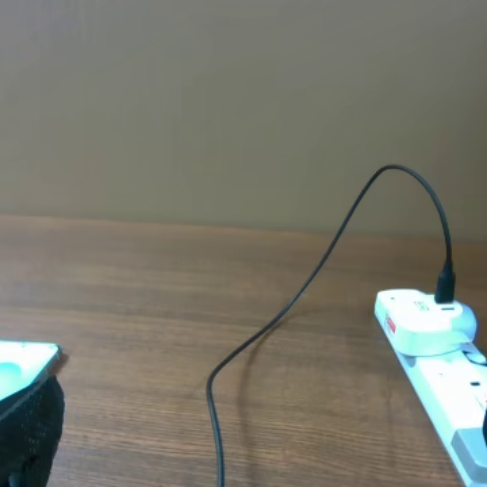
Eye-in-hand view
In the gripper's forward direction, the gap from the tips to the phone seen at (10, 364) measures 21.1 centimeters.
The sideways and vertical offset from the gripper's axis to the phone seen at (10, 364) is 21.9 centimeters left and 16.9 centimeters down.
